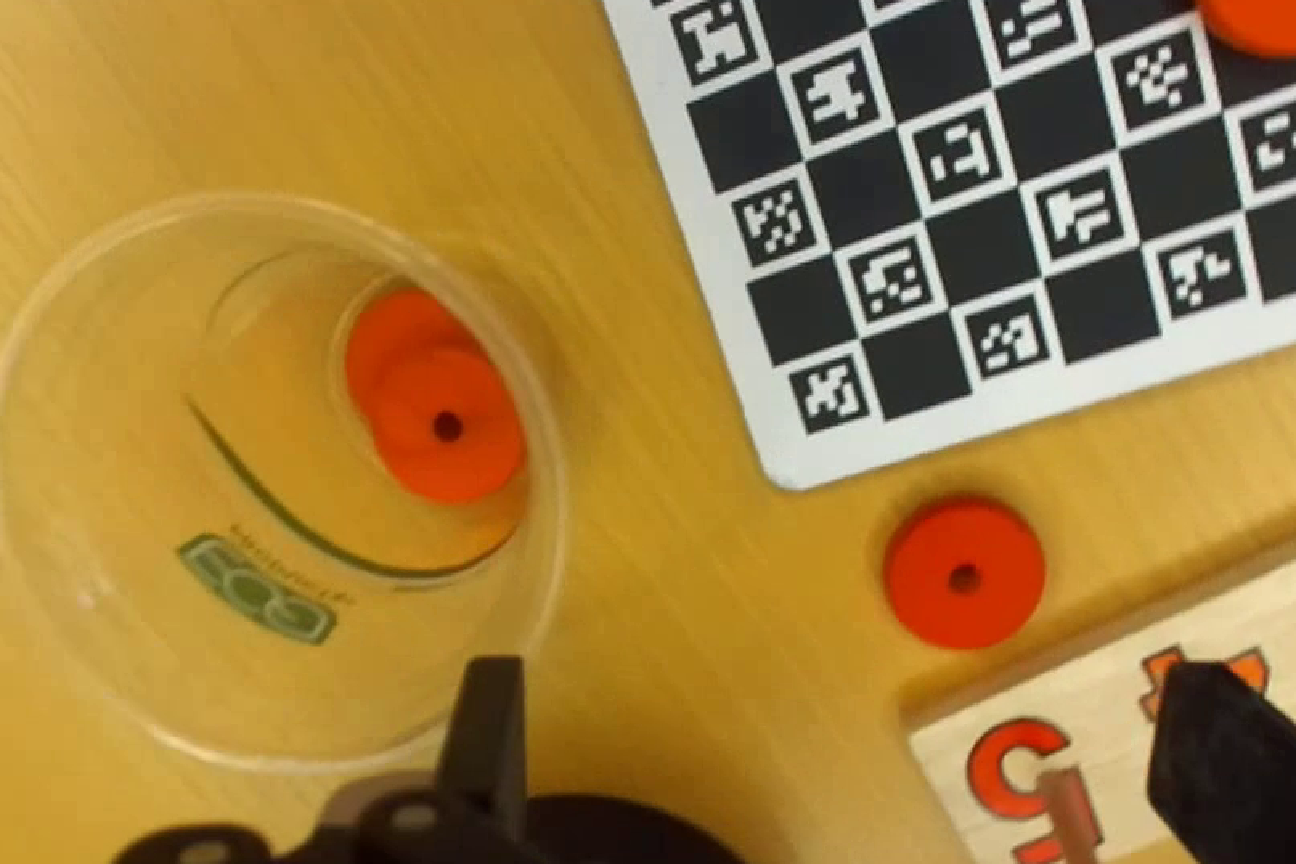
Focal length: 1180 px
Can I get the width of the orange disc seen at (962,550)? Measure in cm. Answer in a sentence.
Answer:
The orange disc seen at (962,550) has a width of 3.6 centimetres.
